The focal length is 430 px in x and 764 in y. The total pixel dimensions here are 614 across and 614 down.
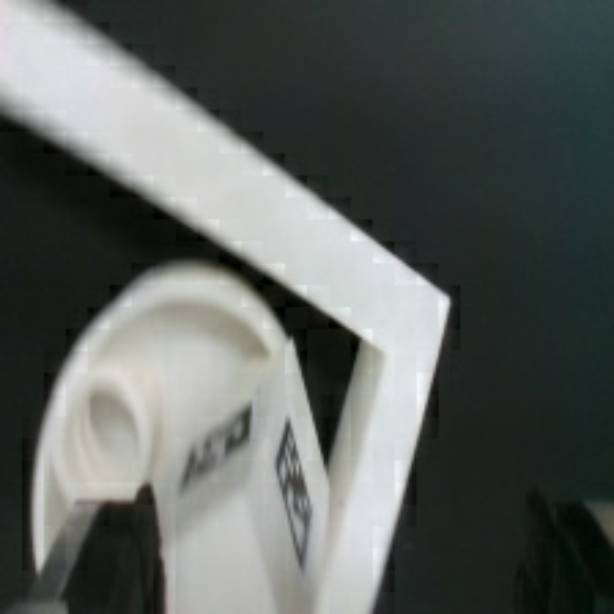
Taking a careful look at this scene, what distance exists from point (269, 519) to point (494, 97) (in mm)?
148

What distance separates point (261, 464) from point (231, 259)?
79 millimetres

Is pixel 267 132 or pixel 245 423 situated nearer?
pixel 245 423

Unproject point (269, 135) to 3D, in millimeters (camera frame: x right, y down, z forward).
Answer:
(-17, -38, 175)

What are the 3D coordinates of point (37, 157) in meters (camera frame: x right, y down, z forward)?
(-0.102, -0.030, 0.162)

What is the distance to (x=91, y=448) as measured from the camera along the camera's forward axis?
0.536 ft

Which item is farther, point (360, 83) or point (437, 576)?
point (437, 576)

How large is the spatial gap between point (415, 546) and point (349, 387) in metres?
0.057

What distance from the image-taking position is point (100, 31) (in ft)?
0.531

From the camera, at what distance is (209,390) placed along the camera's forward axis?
0.173 meters

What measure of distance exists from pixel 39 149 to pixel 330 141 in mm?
111

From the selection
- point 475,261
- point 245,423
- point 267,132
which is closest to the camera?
point 245,423

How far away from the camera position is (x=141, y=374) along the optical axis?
163mm

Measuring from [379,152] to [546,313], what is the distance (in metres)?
0.092

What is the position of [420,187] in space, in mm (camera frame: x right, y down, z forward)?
(47, -28, 188)

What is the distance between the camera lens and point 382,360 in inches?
6.42

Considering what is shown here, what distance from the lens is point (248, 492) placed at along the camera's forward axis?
0.096m

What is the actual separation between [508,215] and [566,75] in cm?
4.3

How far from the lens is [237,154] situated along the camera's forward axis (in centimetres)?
14.5

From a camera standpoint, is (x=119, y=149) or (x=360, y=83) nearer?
(x=119, y=149)

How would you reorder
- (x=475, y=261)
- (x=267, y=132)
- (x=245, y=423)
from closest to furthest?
(x=245, y=423)
(x=267, y=132)
(x=475, y=261)

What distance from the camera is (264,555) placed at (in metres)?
0.097

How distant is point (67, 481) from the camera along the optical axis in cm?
15.2
